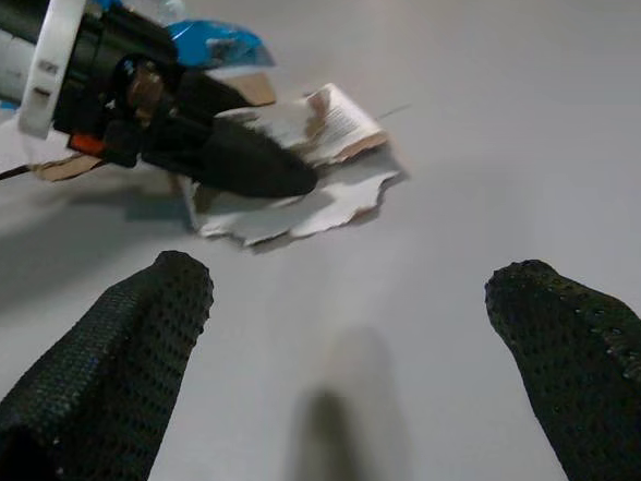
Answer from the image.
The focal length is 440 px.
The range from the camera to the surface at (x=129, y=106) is 202 millimetres.
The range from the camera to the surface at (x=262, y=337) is 184 millimetres.
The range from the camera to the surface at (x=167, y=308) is 82 millimetres.
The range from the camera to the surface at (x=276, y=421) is 157 millimetres.
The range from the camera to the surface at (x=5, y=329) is 199 millimetres.
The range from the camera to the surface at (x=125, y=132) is 204 millimetres.
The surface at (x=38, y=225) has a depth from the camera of 252 millimetres.
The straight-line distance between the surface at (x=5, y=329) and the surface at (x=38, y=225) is 75 millimetres.
